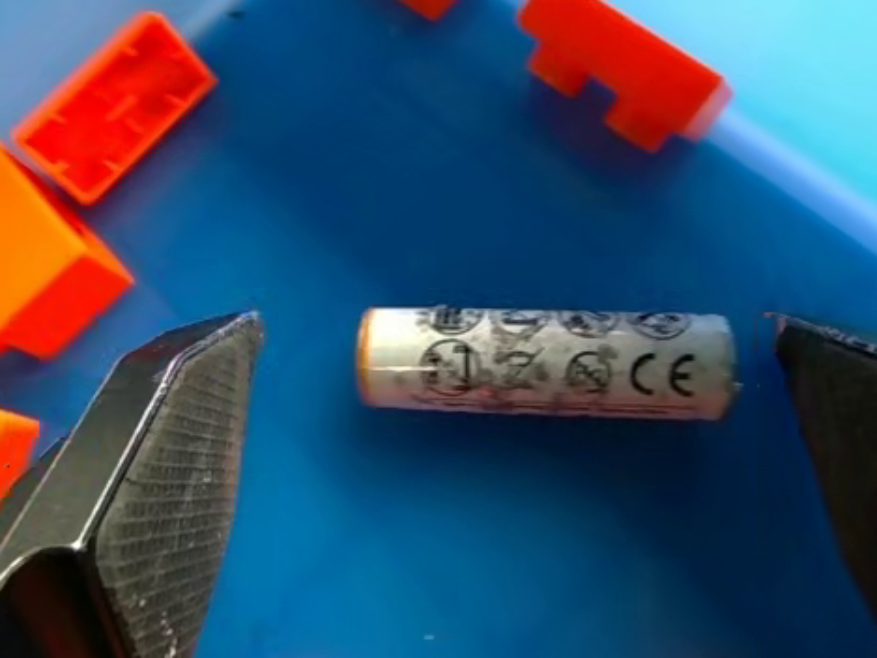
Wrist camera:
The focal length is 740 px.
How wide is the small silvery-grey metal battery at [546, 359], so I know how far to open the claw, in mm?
15
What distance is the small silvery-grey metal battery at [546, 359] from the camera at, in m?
0.105
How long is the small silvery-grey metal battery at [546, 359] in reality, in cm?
5.3
